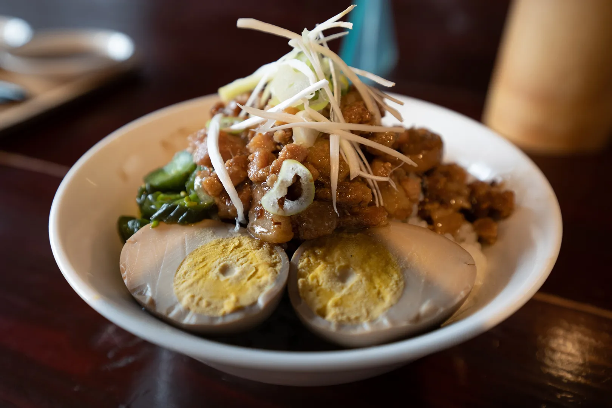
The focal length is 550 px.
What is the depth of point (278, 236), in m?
0.167
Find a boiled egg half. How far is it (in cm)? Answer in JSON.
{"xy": [378, 282], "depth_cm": 16.0}
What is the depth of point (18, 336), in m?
0.185
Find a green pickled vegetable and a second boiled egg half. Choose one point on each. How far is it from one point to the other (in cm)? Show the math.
Green pickled vegetable: at (182, 211), depth ≈ 17.8 cm
Second boiled egg half: at (204, 274), depth ≈ 16.1 cm
Gap in the image plane ≈ 2.1 cm
Depth gap = 17.8 − 16.1 = 1.7 cm
Straight-line distance = √(gap in the image plane² + depth gap²) = √(2.1² + 1.7²) = 2.7 cm
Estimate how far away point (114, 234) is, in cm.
19.4
